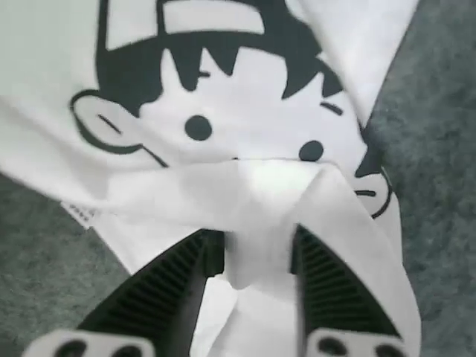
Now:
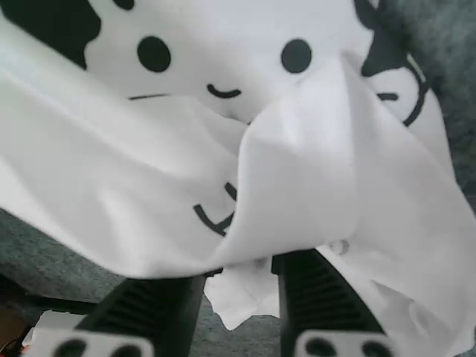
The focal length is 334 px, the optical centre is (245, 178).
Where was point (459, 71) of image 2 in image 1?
[414, 181]
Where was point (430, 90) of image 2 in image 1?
[393, 192]
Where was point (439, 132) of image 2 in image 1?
[398, 222]
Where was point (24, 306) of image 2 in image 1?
out of view
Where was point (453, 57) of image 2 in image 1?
[411, 171]
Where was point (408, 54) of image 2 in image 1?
[382, 166]
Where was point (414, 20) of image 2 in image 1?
[388, 143]
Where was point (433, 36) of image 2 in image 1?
[399, 155]
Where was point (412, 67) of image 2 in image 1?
[384, 174]
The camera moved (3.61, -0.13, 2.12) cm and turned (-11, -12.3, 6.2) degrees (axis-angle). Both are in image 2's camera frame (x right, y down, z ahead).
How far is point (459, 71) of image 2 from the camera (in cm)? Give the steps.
In image 1: (414, 181)
Lens distortion: small
Corrected for the turn = (414, 181) rotated by (11, 12.3, -6.2) degrees = (518, 85)
Parallax in x = 518 - 459 = 59 px
Pixels from centre = 518 - 245 = 273 px
Depth = (focal length × move right - pixels from centre × move ahead) / parallax = (334 × 3.61 - 273 × 2.12) / 59 = (1205.74 - 578.76) / 59 = 626.98 / 59 = 10.6 cm
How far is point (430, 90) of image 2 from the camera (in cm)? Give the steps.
In image 1: (393, 192)
Lens distortion: small
Corrected for the turn = (393, 192) rotated by (11, 12.3, -6.2) degrees = (490, 102)
Parallax in x = 490 - 430 = 60 px
Pixels from centre = 490 - 245 = 245 px
Depth = (focal length × move right - pixels from centre × move ahead) / parallax = (334 × 3.61 - 245 × 2.12) / 60 = (1205.74 - 519.4) / 60 = 686.34 / 60 = 11.4 cm
